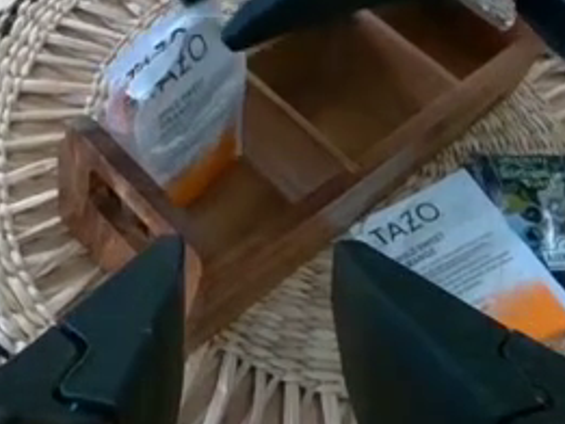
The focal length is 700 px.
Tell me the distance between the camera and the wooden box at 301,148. 27.9 centimeters
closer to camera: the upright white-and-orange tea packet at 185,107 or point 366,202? the upright white-and-orange tea packet at 185,107
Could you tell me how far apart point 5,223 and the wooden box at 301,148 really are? 12.3 centimeters
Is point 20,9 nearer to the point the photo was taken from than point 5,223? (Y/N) N
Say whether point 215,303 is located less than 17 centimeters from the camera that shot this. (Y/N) N
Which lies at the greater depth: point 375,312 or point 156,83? point 156,83
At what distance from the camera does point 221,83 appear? 26.2 centimeters
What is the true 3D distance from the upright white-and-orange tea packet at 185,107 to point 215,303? 7.1 centimeters
